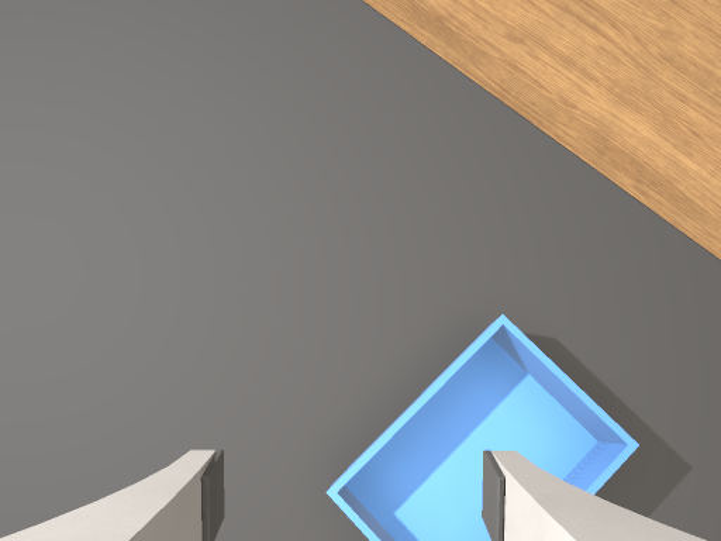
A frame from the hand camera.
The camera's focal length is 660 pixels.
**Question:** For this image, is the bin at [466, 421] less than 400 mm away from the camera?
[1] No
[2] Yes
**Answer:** 1

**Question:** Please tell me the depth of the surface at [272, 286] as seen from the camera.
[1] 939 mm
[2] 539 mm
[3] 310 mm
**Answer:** 2

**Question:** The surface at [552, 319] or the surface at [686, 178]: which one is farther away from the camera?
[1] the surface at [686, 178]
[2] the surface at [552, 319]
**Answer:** 1

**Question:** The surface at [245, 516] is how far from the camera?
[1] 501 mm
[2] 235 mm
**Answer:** 1

